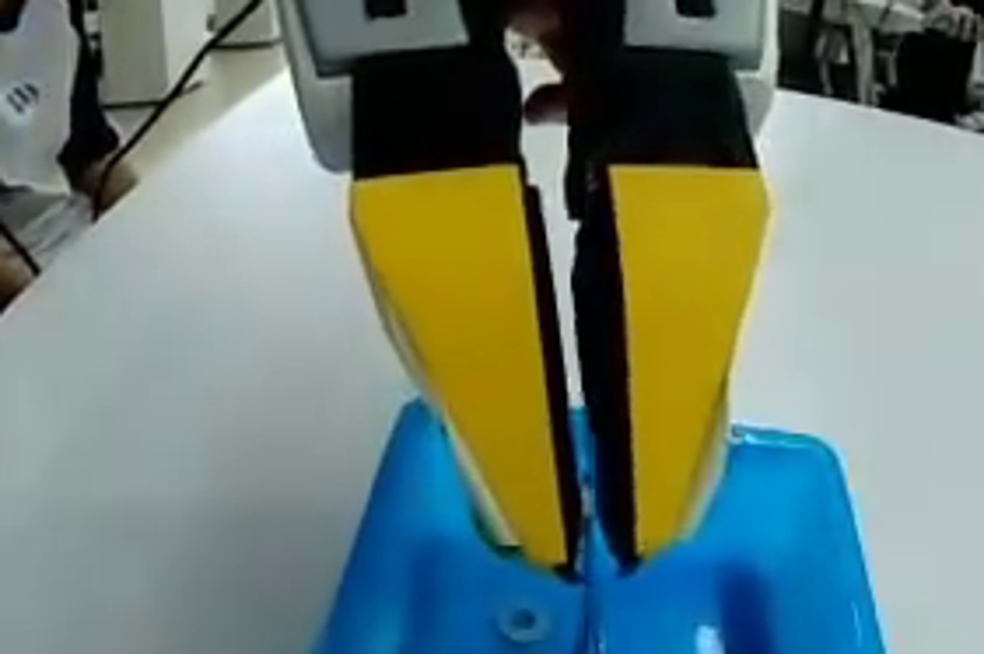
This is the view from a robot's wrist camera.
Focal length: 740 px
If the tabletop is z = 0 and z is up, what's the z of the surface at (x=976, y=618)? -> 0 mm
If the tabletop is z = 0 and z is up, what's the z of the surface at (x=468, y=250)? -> 143 mm
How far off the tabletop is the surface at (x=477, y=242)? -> 144 mm
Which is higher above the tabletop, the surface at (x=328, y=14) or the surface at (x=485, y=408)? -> The surface at (x=328, y=14)
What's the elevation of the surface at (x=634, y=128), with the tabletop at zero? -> 153 mm
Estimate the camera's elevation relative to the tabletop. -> 183 mm
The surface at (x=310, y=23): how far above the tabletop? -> 163 mm
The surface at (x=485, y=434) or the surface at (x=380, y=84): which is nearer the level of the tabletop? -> The surface at (x=485, y=434)
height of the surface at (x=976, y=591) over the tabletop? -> 0 mm
